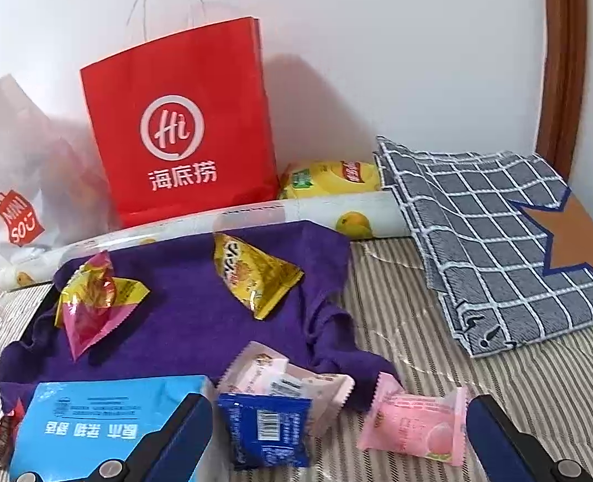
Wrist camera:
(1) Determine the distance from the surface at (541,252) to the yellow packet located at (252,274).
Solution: 31 cm
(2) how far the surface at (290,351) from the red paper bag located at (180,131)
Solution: 29 cm
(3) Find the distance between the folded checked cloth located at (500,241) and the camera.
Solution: 32 cm
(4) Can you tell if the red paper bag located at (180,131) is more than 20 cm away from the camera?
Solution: Yes
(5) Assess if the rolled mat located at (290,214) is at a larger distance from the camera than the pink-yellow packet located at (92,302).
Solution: Yes
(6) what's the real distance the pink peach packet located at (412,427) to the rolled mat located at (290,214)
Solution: 27 cm
